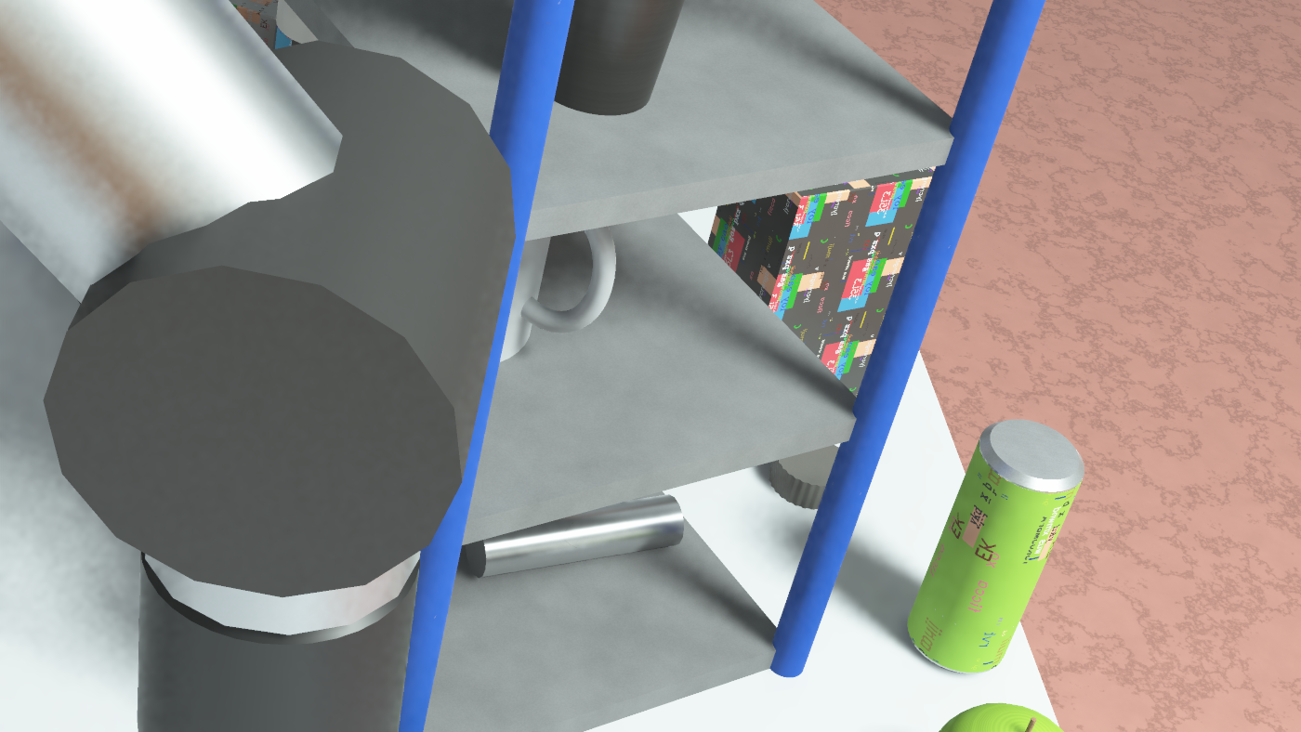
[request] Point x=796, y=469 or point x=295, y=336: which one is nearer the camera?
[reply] point x=295, y=336
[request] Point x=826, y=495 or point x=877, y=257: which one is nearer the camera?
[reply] point x=826, y=495
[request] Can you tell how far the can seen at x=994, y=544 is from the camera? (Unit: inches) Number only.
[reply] 39.1
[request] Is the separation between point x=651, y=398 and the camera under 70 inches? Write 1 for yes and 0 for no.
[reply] 1
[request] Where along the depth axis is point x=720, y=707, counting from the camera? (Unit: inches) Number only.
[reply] 39.2
